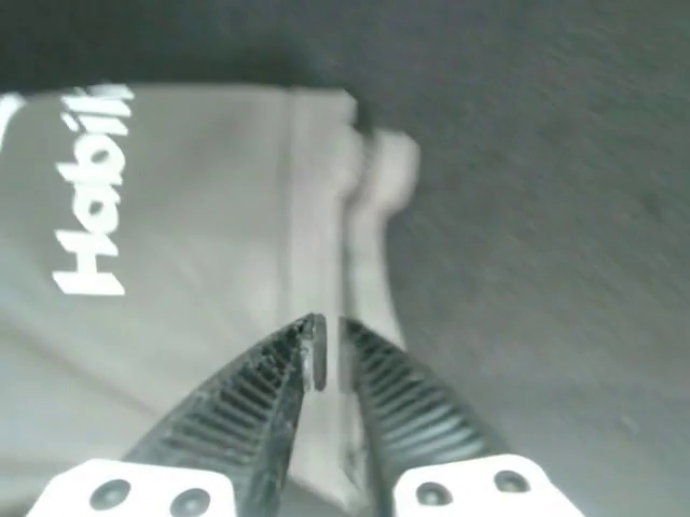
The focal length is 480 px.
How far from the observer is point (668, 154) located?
0.201 m

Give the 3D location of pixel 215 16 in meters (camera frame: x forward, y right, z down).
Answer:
(0.183, -0.054, -0.091)

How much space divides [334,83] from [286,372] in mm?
128

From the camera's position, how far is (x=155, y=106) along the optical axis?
17.5 centimetres

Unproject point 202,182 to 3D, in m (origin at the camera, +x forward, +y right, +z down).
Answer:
(0.159, -0.051, -0.025)

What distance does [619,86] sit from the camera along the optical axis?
198mm

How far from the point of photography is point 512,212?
197 mm

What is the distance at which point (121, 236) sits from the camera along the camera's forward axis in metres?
0.157

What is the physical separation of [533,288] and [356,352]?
0.400 feet

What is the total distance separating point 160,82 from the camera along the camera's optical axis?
0.600 feet

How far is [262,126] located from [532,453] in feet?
0.562

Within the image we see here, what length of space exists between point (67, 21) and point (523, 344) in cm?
21.6

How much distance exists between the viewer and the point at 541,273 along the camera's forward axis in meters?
0.200

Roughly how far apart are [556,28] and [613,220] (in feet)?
0.265

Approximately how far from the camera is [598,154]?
19.9 cm

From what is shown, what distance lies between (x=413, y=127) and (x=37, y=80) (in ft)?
0.465

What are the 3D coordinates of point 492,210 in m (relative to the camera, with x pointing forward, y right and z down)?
(0.197, 0.054, -0.020)

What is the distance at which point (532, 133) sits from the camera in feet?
0.644
